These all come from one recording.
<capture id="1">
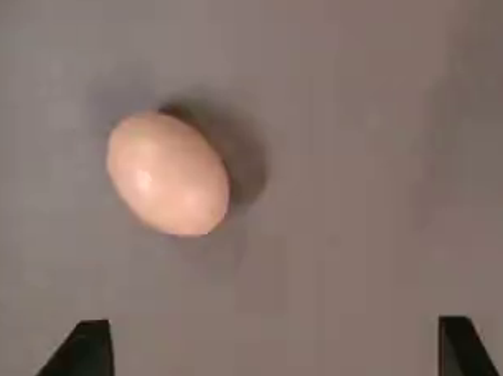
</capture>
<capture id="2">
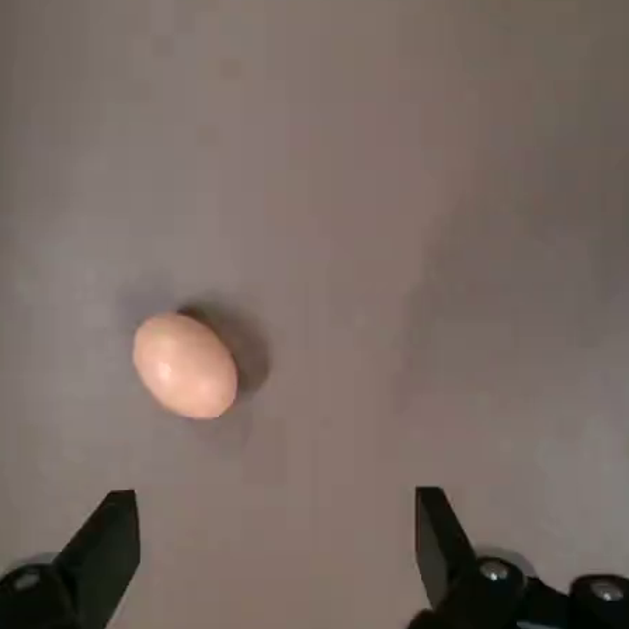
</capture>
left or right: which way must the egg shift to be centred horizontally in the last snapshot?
right
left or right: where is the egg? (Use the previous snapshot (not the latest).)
left
